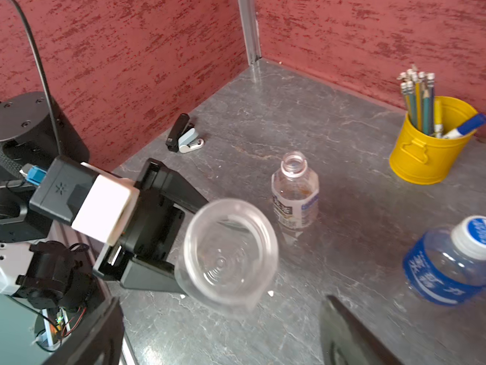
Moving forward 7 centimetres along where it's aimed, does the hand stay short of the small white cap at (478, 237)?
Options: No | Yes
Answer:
Yes
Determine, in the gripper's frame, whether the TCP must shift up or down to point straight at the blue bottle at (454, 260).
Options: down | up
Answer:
down
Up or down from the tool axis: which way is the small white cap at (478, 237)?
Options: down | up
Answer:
down
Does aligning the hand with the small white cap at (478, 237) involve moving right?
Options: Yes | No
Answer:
Yes
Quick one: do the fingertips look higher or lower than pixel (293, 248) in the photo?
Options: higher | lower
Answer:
lower
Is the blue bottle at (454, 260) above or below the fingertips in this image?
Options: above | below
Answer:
above
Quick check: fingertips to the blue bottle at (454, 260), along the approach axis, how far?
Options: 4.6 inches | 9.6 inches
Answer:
4.6 inches
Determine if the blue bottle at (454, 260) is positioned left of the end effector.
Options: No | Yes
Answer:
No
